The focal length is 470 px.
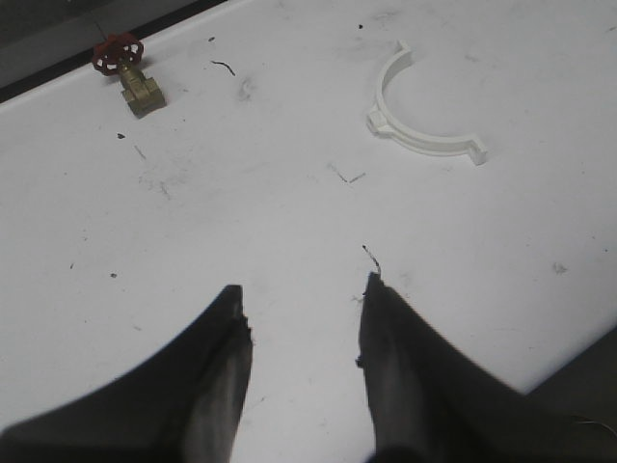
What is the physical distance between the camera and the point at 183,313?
365 millimetres

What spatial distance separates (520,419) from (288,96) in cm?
42.7

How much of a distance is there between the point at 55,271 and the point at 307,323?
8.35 inches

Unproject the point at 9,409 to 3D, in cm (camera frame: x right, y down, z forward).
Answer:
(-21.4, 14.2, 33.8)

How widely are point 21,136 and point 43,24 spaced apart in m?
0.110

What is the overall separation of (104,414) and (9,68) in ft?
1.712

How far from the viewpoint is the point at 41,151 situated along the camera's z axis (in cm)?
45.3

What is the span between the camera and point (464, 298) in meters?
0.353

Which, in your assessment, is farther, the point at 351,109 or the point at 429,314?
the point at 351,109

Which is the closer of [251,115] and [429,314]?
[429,314]

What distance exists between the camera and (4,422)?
33.5 centimetres

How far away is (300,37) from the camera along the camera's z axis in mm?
507

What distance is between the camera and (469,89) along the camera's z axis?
1.483 ft

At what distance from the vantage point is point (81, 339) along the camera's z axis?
360mm

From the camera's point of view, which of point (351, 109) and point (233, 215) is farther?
point (351, 109)

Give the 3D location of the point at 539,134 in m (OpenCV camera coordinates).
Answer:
(0.203, -0.067, 0.420)

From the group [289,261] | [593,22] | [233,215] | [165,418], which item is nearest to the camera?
[165,418]

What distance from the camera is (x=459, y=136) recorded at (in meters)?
0.406

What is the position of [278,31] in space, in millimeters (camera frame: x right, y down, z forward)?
(-34, -193, 513)

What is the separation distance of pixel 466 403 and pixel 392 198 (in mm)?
336

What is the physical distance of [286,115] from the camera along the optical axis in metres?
0.455

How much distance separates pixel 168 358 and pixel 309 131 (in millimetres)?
374

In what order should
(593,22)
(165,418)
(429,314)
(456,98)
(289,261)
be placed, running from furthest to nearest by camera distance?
(593,22) → (456,98) → (289,261) → (429,314) → (165,418)
